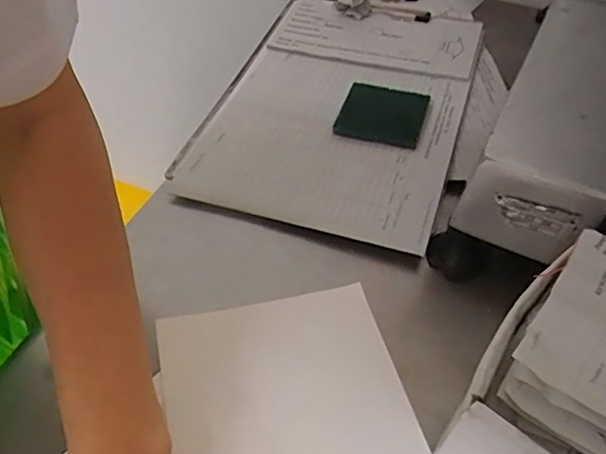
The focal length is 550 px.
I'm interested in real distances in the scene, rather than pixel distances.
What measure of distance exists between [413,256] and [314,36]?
0.315 meters

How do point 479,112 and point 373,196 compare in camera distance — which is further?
point 479,112

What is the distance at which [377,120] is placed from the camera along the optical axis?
1.646ft

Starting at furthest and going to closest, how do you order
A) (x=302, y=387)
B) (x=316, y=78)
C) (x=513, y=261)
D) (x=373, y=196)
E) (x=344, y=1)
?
(x=344, y=1), (x=316, y=78), (x=373, y=196), (x=513, y=261), (x=302, y=387)

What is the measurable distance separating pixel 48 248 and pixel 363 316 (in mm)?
198

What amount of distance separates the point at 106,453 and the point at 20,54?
19.0 centimetres

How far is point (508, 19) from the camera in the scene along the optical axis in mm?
724

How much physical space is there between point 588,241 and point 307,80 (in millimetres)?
340

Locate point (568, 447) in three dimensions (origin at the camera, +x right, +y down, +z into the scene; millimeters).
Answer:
(120, 100, 252)

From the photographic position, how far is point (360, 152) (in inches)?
18.71

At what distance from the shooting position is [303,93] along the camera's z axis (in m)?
0.544

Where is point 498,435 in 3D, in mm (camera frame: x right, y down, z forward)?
(85, 91, 242)

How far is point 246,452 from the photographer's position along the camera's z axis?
307mm

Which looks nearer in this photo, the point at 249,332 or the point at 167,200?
the point at 249,332

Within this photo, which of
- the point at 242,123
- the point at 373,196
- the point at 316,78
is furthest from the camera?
the point at 316,78

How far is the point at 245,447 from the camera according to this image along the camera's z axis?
0.309 meters

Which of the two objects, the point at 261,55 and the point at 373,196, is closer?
the point at 373,196

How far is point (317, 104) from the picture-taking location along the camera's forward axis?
0.526 metres

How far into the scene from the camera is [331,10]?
647 millimetres

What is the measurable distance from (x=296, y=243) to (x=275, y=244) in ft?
0.054

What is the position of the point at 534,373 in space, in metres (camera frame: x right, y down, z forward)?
(0.106, 0.067, 0.255)

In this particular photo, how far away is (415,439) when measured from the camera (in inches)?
12.19

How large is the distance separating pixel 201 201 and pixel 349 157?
0.428ft
